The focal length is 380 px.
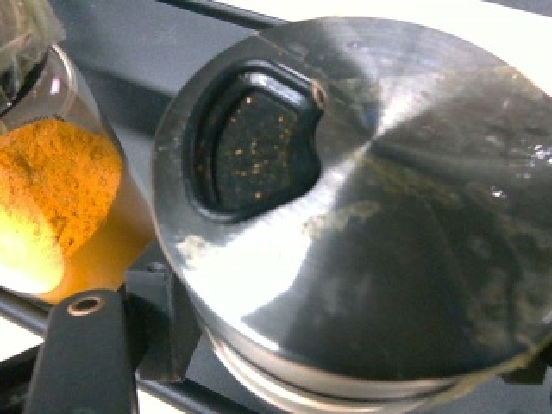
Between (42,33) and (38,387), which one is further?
(42,33)

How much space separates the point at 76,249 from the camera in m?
0.11

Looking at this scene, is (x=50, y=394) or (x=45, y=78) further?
(x=45, y=78)

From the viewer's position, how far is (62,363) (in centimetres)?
6.3

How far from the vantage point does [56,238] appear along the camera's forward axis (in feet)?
0.35

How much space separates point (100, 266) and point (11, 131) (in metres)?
0.06

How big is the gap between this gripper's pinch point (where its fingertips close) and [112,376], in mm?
68

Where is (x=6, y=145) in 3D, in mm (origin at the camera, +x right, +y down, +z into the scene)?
(-57, -13, 82)

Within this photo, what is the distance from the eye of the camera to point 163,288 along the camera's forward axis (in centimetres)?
8.2

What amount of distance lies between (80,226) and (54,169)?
21 mm

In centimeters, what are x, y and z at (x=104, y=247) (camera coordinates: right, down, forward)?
(-5.5, 1.3, 12.3)

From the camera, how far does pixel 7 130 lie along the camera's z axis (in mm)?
80

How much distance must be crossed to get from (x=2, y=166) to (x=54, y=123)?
1.5 centimetres

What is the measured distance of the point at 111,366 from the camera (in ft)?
0.21

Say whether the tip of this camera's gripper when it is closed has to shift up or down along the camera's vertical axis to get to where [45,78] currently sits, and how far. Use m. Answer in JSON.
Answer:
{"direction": "up", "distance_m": 0.035}

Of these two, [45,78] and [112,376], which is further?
[45,78]

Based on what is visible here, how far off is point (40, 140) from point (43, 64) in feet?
0.06

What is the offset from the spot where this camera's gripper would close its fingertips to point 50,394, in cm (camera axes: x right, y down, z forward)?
(-4.8, 2.2, -5.4)

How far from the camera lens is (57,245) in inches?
4.30

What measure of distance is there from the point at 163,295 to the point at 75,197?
0.04 metres

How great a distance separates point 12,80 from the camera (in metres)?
0.07

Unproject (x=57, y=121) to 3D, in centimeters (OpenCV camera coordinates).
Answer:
(-5.2, -2.0, 9.2)

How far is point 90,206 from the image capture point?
111 millimetres

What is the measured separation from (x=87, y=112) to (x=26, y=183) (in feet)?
0.08
